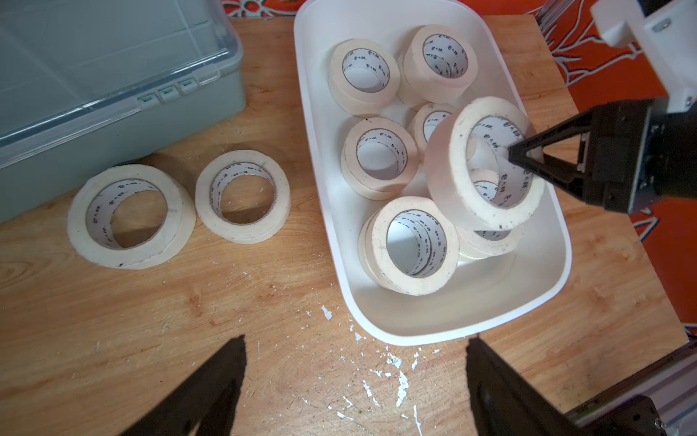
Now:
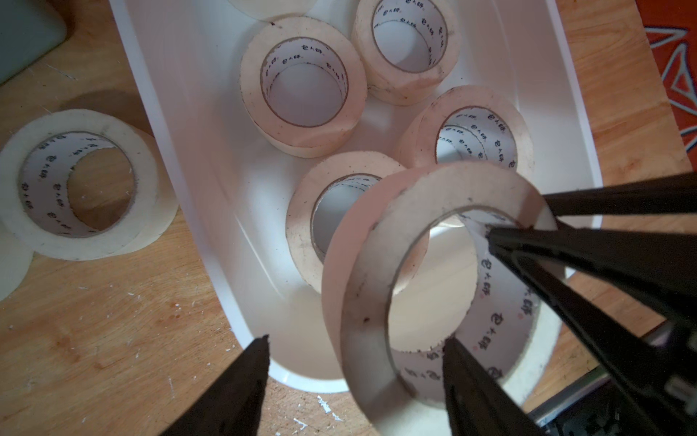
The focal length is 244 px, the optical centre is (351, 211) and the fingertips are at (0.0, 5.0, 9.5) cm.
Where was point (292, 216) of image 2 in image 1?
[377, 228]
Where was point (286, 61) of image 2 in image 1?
[367, 140]
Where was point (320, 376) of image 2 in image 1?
[393, 333]
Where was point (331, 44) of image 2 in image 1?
[399, 134]
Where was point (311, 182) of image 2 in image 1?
[388, 210]
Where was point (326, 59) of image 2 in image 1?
[392, 142]
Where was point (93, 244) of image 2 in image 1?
[243, 230]
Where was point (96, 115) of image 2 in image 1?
[260, 154]
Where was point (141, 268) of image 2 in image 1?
[255, 256]
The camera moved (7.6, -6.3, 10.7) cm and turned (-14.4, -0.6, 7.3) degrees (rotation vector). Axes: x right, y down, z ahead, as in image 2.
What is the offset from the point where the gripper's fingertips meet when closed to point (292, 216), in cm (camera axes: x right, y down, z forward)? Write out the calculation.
Match in image 1: (377, 228)
Lens distortion: small
With the camera's turn undone = (377, 228) rotated by (14.4, 0.6, -7.3) degrees = (378, 163)
Shift in x = 378 − 292 = 86 px
Pixels from centre = 378 − 351 = 27 px
Depth = (focal length × move right − pixels from centre × move ahead) / shift = (244 × 7.6 − 27 × 10.7) / 86 = (1854.4 − 288.9) / 86 = 1565.5 / 86 = 18.2 cm
Right of the camera = (x − centre x) × depth / focal length = (292 − 351) × 18.2 / 244 = -4.4 cm
Down from the camera = (y − centre y) × depth / focal length = (216 − 211) × 18.2 / 244 = 0.4 cm
From the fingertips = (right, down, depth) − fingertips = (-4.4, 0.4, 18.2) − (0.0, 5.0, 9.5) = (-4.4, -4.6, 8.7) cm
Would closing now pinch that exact spot? no
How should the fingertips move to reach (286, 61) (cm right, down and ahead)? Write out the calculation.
Match in image 1: (367, 140)
Lens distortion: small
With the camera's turn undone = (367, 140) rotated by (14.4, 0.6, -7.3) degrees = (357, 65)
Shift in x = 357 − 286 = 71 px
Pixels from centre = 357 − 351 = 6 px
Depth = (focal length × move right − pixels from centre × move ahead) / shift = (244 × 7.6 − 6 × 10.7) / 71 = (1854.4 − 64.2) / 71 = 1790.2 / 71 = 25.2 cm
Right of the camera ≈ -6.7 cm
Down from the camera ≈ -14.5 cm
From the fingertips = (right, down, depth) − fingertips = (-6.7, -14.5, 25.2) − (0.0, 5.0, 9.5) = (-6.7, -19.5, 15.7) cm
Would closing now pinch that exact spot? no
